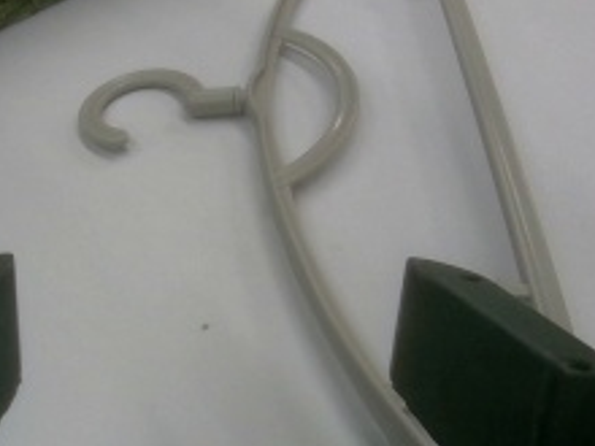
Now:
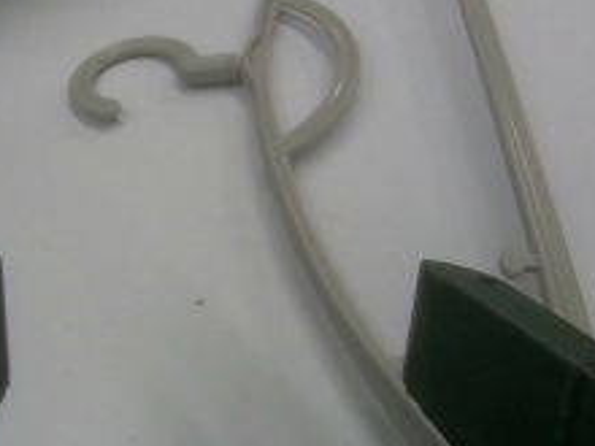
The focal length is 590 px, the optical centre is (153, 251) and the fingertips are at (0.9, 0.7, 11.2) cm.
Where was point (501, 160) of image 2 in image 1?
[494, 192]
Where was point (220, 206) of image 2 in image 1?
[224, 234]
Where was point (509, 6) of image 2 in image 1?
[501, 45]
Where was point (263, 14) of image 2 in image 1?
[266, 49]
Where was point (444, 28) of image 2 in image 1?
[439, 65]
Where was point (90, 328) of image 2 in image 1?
[97, 348]
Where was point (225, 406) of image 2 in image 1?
[226, 422]
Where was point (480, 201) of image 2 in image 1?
[473, 231]
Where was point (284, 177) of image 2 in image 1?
[286, 206]
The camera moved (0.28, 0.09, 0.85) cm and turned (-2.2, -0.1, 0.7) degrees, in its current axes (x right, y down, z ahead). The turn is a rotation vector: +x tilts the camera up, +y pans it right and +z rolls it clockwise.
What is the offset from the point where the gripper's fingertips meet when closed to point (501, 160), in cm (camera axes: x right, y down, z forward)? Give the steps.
In image 1: (494, 192)
Lens distortion: small
Without the rotation = (494, 192) rotated by (2.2, 0.1, -0.7) degrees = (496, 165)
Shift in x = 496 - 501 = -5 px, too small to triangulate
Depth by eye ≈ 23.0 cm
Right of the camera = (x - centre x) * depth / focal length = (501 - 153) * 23.0 / 590 = 13.6 cm
Down from the camera = (y - centre y) * depth / focal length = (160 - 251) * 23.0 / 590 = -3.5 cm
From the fingertips = (right, down, depth) - fingertips = (13.6, -3.5, 23.0) - (0.9, 0.7, 11.2) = (12.7, -4.2, 11.8) cm
Between the fingers? no
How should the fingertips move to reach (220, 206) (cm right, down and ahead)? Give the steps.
In image 1: (224, 234)
Lens distortion: small
Without the rotation = (224, 234) rotated by (2.2, 0.1, -0.7) degrees = (225, 210)
Shift in x = 225 - 220 = 5 px, too small to triangulate
Depth by eye ≈ 23.5 cm
Right of the camera = (x - centre x) * depth / focal length = (220 - 153) * 23.5 / 590 = 2.7 cm
Down from the camera = (y - centre y) * depth / focal length = (206 - 251) * 23.5 / 590 = -1.8 cm
From the fingertips = (right, down, depth) - fingertips = (2.7, -1.8, 23.5) - (0.9, 0.7, 11.2) = (1.8, -2.5, 12.3) cm
Between the fingers? no
